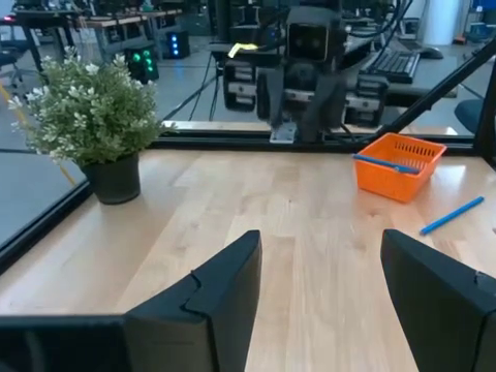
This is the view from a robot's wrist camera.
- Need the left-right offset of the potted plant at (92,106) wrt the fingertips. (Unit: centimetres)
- The arm's lateral step to align the jaws with the potted plant at (92,106) is 27.0 centimetres to the left.
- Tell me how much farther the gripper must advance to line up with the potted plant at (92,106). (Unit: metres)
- The axial distance from the jaws to the potted plant at (92,106) is 0.338 metres.
